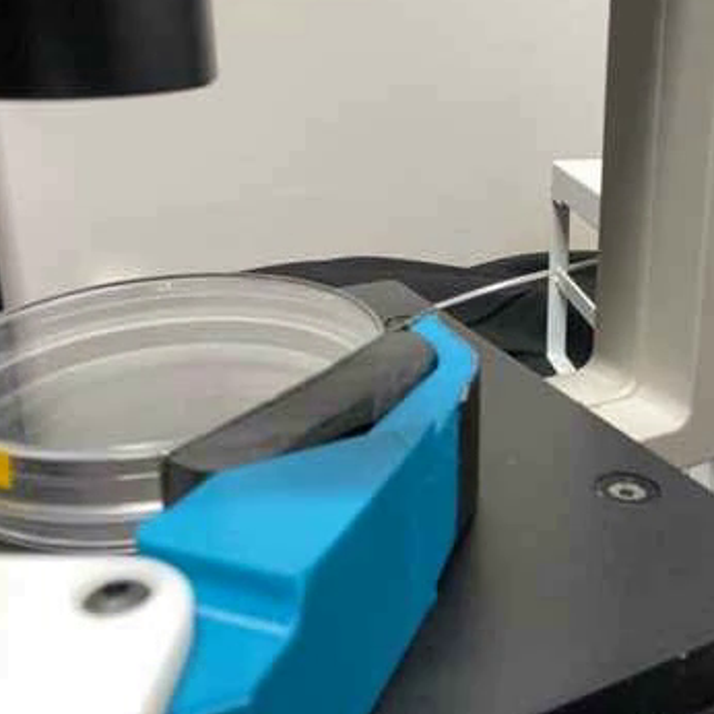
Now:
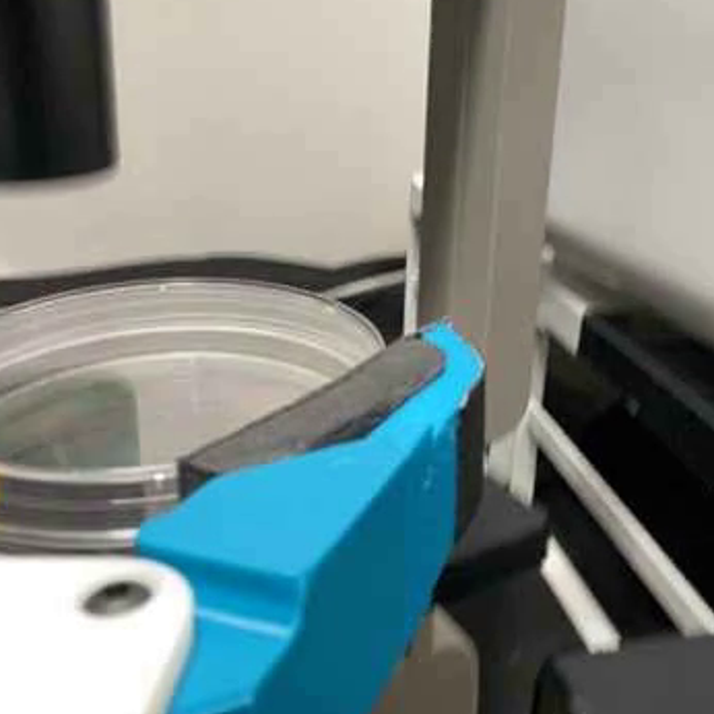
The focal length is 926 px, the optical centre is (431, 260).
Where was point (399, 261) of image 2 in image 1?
[543, 259]
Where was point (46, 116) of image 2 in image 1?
[110, 11]
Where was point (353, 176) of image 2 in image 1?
[488, 169]
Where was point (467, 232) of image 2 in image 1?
[669, 187]
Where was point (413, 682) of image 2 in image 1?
out of view
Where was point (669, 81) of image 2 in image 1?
out of view
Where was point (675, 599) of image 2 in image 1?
out of view
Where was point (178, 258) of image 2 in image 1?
[309, 262]
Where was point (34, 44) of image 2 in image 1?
out of view
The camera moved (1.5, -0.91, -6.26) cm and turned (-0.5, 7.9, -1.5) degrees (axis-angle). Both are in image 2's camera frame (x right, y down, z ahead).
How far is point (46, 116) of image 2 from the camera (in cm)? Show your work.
Same point in image 1: (110, 11)
Lens distortion: small
Without the rotation = (110, 11) rotated by (0.5, -7.9, 1.5) degrees = (-35, -24)
Shift in y = -24 − 116 = -140 px
Pixels from centre = -24 − 260 = -284 px
Depth = (focal length × move down − pixels from centre × move ahead) ÷ shift = (926 × (-0.91) − (-284) × (-6.26)) ÷ (-140) = (-842.66 − 1777.84) ÷ (-140) = -2620.5 ÷ (-140) = 18.7 cm
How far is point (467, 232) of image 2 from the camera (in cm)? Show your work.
Same point in image 1: (669, 187)
Lens distortion: small
Without the rotation = (669, 187) rotated by (0.5, -7.9, 1.5) degrees = (539, 185)
Shift in x = 539 − 467 = 72 px
Pixels from centre = 539 − 431 = 108 px
Depth = (focal length × move right − pixels from centre × move ahead) ÷ shift = (926 × 1.5 − 108 × (-6.26)) ÷ 72 = (1389 − (-676.08)) ÷ 72 = 2065.08 ÷ 72 = 28.7 cm
